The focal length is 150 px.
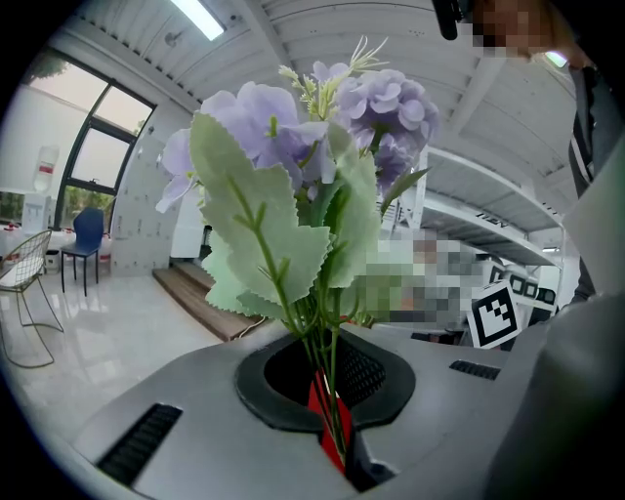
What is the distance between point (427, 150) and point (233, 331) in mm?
2085

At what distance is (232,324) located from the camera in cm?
119.6

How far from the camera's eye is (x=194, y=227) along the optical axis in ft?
6.790

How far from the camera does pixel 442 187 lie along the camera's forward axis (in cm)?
108.9

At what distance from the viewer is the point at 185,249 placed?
1975 mm

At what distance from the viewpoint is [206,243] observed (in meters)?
2.661

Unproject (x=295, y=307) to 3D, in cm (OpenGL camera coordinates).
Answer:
(-1.2, -3.5, -8.4)

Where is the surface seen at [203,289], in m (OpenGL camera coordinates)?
(-1.433, -0.517, -1.583)

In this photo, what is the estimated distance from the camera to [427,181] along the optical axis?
1.112 metres

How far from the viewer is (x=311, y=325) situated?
0.084 m

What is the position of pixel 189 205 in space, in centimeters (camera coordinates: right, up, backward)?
(-203.4, 70.4, -190.6)

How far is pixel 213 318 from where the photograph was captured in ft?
3.834

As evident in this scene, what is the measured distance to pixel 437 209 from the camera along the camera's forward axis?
74.9cm
